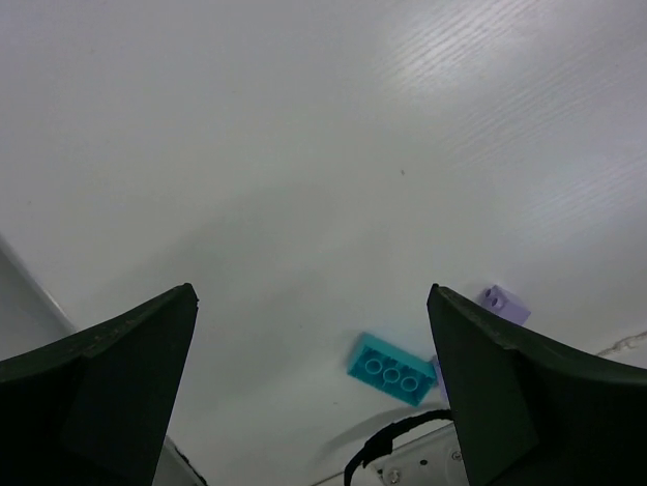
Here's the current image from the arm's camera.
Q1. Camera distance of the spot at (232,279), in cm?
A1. I'd estimate 32.7 cm.

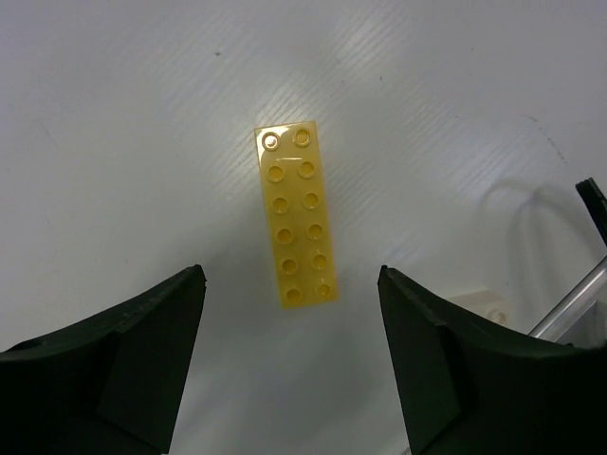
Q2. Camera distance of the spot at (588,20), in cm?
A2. I'd estimate 20.4 cm.

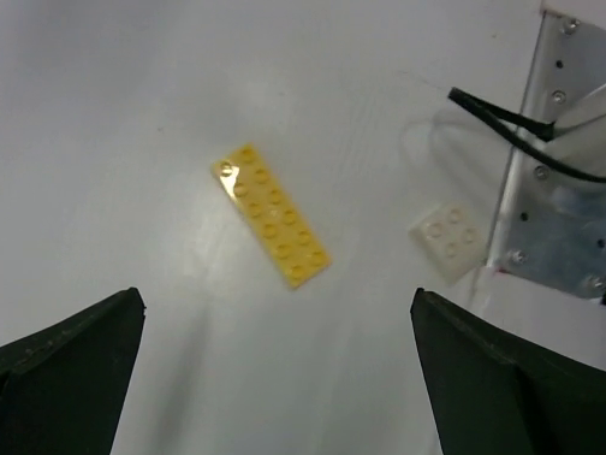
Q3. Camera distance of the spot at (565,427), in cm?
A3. I'd estimate 6.5 cm.

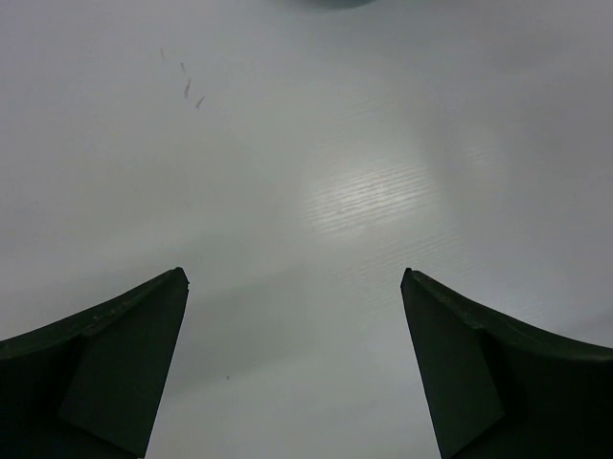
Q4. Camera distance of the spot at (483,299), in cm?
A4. I'd estimate 37.3 cm.

